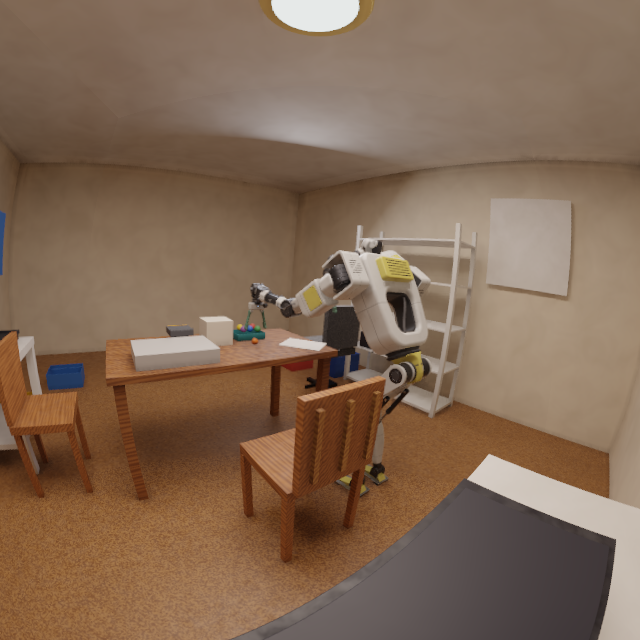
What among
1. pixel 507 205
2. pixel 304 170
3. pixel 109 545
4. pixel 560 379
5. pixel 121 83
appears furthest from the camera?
pixel 304 170

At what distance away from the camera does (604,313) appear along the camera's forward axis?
5.935 feet

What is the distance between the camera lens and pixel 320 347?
1988 mm

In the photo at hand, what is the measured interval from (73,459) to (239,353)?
57.09 inches

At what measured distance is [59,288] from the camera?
2.986 m

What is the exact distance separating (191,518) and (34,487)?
98.1 centimetres

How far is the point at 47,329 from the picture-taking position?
2.935 meters

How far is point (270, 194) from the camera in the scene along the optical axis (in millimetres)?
4845

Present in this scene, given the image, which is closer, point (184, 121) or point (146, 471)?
point (146, 471)

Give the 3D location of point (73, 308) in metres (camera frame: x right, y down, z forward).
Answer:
(-3.440, -0.160, 3.169)

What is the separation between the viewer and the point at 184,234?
160.11 inches

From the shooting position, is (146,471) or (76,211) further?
(76,211)

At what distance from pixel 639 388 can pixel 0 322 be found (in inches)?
261.27

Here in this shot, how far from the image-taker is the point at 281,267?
5.287 meters

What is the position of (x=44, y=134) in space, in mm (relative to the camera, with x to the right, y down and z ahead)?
(-2925, -1969, 1738)

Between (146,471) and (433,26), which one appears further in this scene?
(146,471)

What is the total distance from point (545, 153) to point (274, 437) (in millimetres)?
3246

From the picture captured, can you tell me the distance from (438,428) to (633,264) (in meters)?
2.409

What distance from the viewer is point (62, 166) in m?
2.619

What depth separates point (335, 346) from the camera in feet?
9.372

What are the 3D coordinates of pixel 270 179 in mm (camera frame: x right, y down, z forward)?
(-787, -2233, 4342)

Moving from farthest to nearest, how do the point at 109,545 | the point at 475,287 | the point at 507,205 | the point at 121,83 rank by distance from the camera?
the point at 475,287 > the point at 507,205 > the point at 121,83 > the point at 109,545

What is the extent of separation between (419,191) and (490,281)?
1.442m
